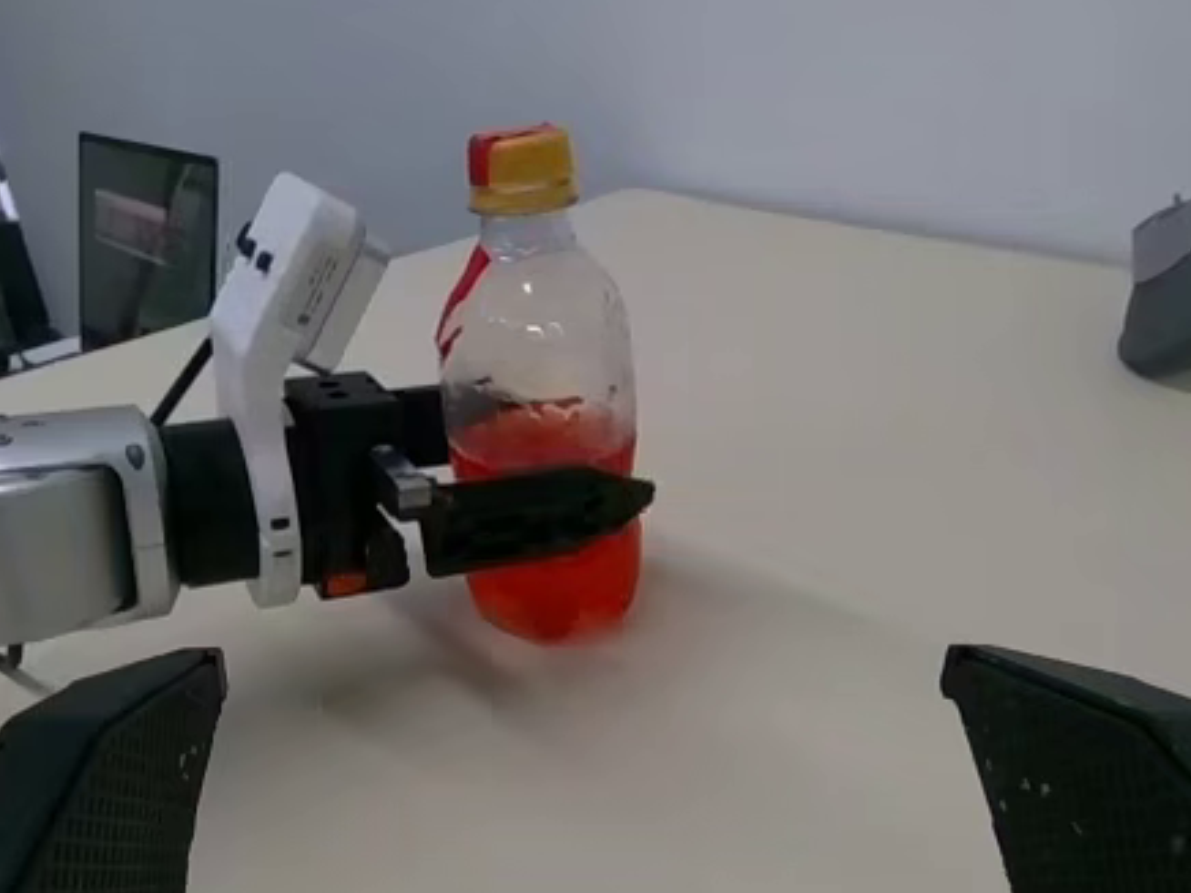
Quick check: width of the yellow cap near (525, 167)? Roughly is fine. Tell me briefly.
Roughly 1 inch.
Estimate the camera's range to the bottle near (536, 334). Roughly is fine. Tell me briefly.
12 inches, roughly.
